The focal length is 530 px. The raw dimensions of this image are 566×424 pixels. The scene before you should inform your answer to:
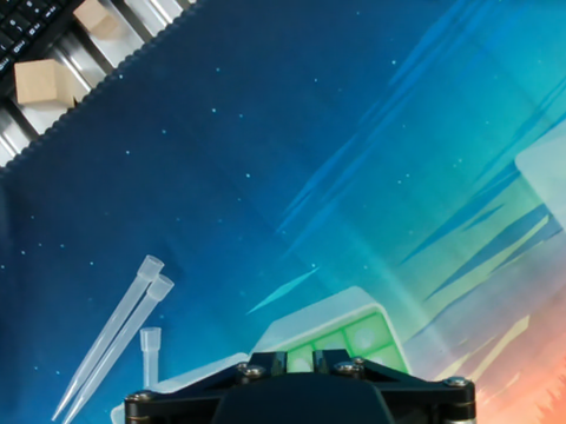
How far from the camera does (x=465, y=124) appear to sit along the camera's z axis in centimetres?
41.8

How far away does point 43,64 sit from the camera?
40.5 cm

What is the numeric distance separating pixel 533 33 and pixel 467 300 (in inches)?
8.54

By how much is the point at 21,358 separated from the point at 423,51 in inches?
15.77

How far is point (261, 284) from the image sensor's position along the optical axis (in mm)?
424

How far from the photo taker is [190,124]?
1.407 ft

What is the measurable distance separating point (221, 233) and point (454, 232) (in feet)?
0.608

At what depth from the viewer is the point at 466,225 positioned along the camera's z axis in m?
0.416

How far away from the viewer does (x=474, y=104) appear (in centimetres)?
41.7

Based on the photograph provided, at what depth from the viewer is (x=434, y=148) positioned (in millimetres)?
419

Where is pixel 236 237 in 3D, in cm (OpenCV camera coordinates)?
(-3.7, 2.0, 42.5)

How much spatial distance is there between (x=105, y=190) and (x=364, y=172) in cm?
20.7

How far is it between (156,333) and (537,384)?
303mm

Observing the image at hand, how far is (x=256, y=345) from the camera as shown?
0.422 metres

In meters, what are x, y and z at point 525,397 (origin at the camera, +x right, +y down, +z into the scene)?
(0.191, 0.146, 0.412)

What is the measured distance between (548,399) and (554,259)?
4.35 inches

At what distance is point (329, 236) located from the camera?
0.422 m

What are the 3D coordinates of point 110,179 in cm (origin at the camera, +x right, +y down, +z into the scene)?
(-13.7, -2.6, 43.2)
